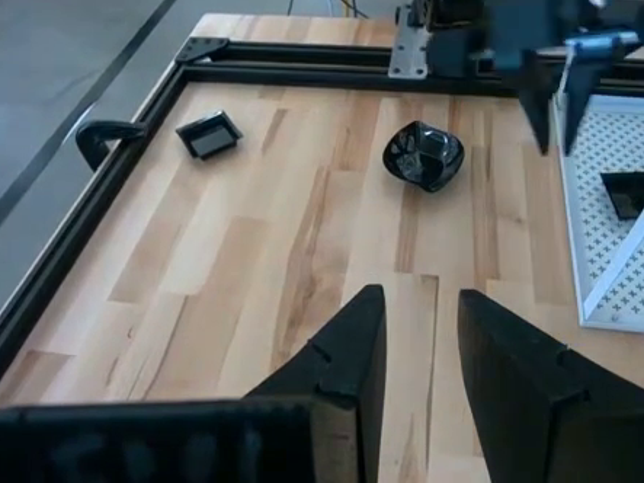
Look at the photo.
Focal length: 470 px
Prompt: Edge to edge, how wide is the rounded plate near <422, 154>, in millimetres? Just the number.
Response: 83

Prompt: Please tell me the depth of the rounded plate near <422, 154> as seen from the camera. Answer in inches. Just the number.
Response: 20.3

